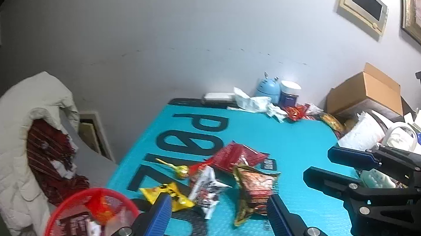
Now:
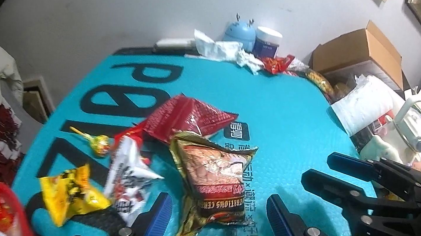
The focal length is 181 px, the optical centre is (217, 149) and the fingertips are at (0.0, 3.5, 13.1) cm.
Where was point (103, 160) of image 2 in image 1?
[184, 181]
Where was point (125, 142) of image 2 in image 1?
[206, 168]
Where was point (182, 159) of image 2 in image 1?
[240, 178]
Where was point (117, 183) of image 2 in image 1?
[201, 192]
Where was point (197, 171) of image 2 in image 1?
[248, 184]
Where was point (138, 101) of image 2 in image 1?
[201, 144]
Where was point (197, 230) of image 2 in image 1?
[247, 217]
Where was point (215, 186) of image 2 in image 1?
[258, 191]
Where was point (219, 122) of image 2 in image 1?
[258, 159]
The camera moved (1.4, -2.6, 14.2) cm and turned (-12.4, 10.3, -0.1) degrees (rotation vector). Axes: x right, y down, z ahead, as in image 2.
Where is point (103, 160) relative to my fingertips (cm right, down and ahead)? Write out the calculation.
Same point in image 1: (184, 181)
Lens distortion: too large to triangulate
Depth by eye ~ 19.3 cm
Right of the camera ~ -14.3 cm
Down from the camera ~ 1.4 cm
Offset = (right, down, depth) - fingertips = (-14.3, 1.4, 19.3) - (0.0, 3.5, 13.1) = (-14.3, -2.1, 6.2) cm
Is that point where the fingertips would close? no
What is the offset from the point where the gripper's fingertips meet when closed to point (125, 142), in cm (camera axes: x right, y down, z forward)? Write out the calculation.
Same point in image 1: (206, 168)
Lens distortion: too large to triangulate
Depth by eye ~ 15.2 cm
Right of the camera ~ -8.5 cm
Down from the camera ~ -0.7 cm
Offset = (right, down, depth) - fingertips = (-8.5, -0.7, 15.2) - (0.0, 3.5, 13.1) = (-8.5, -4.2, 2.1) cm
Is that point where the fingertips would close? no
